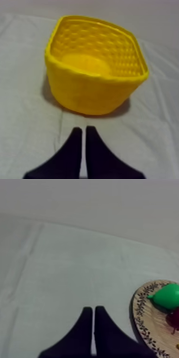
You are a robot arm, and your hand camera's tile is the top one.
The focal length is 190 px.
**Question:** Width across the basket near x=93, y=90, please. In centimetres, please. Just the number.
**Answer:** 16

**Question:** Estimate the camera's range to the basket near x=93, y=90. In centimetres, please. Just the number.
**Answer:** 29

